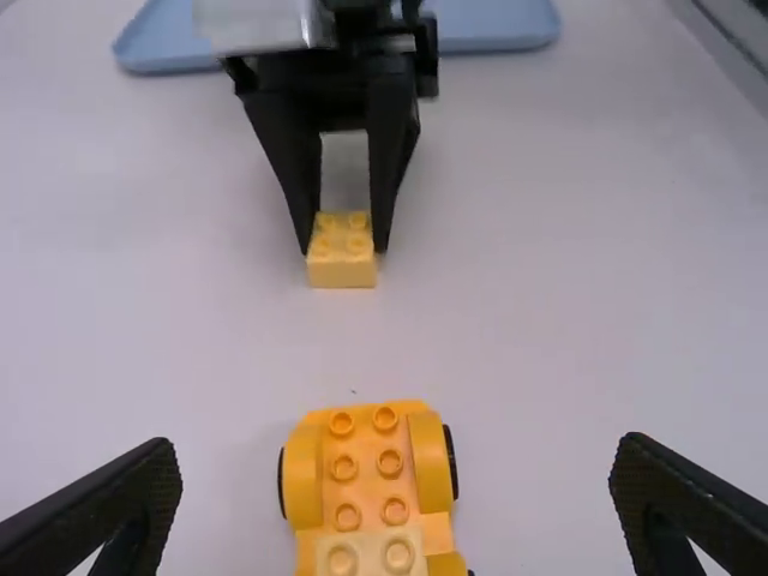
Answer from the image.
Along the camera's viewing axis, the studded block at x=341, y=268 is 231 mm out.
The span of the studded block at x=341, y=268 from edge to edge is 32 mm.
